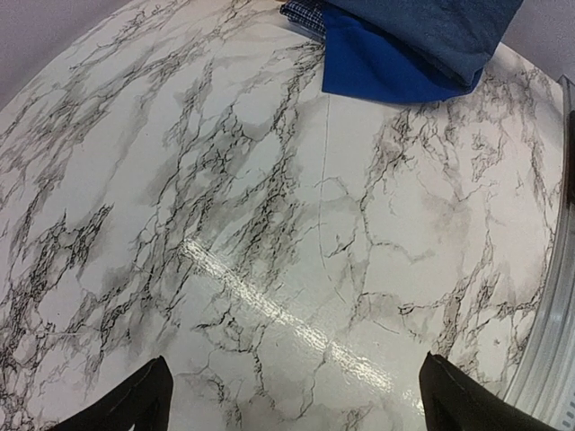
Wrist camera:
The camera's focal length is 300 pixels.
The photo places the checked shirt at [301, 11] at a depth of 11.6in.
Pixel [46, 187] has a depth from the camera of 9.6in.
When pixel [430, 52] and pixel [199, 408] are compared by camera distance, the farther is pixel [430, 52].
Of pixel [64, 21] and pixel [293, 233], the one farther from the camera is pixel [64, 21].
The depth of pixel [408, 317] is 8.4in.
